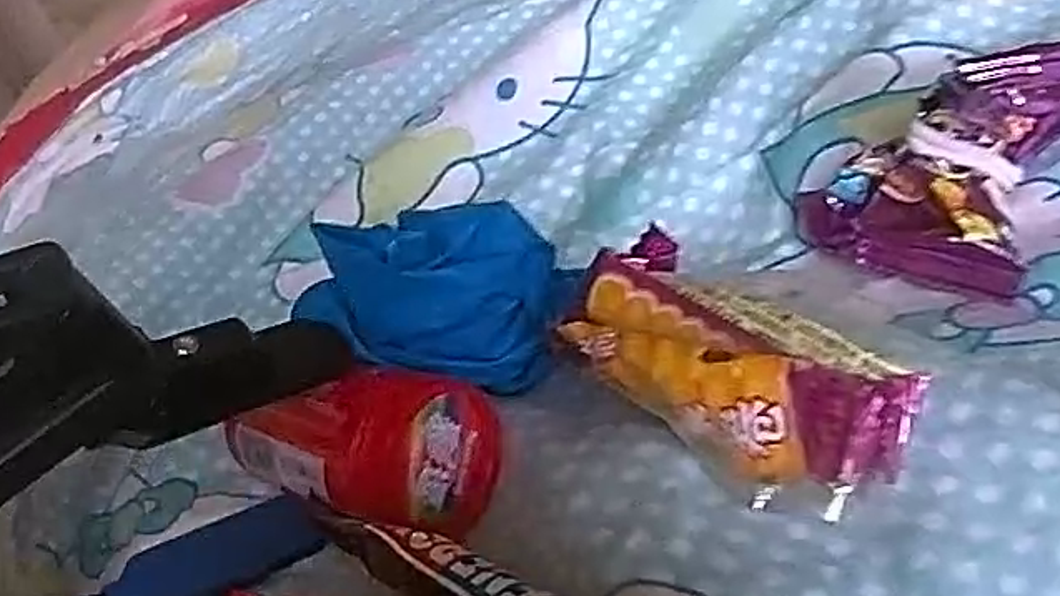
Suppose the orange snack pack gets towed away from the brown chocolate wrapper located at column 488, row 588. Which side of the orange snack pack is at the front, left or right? right
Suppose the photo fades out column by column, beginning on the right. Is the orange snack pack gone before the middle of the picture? yes
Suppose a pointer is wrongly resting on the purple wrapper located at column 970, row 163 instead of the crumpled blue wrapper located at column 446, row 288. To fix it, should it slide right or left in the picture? left
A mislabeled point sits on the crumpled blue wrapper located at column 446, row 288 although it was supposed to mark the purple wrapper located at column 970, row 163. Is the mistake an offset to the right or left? left
